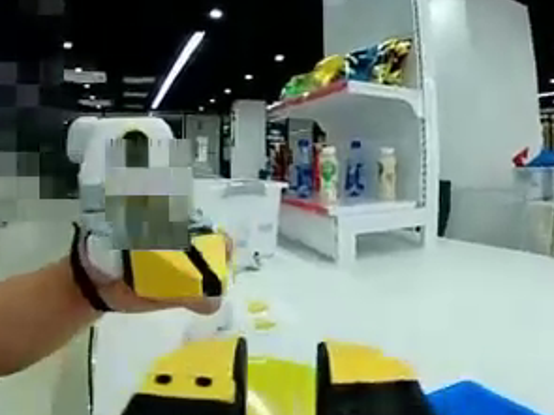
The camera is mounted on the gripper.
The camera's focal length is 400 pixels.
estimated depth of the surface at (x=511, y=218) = 189 cm
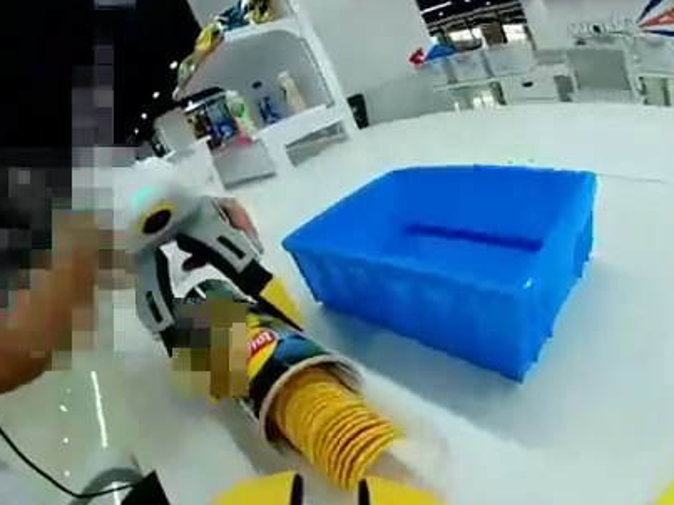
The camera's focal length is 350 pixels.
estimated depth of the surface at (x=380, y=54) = 258 cm
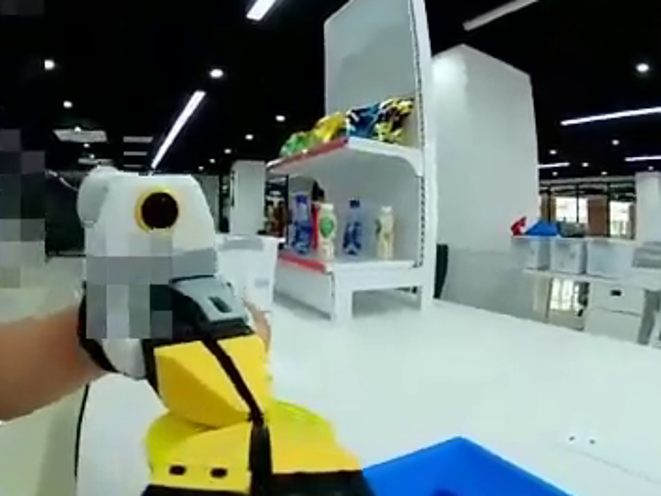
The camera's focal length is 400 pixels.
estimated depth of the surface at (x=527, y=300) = 250 cm
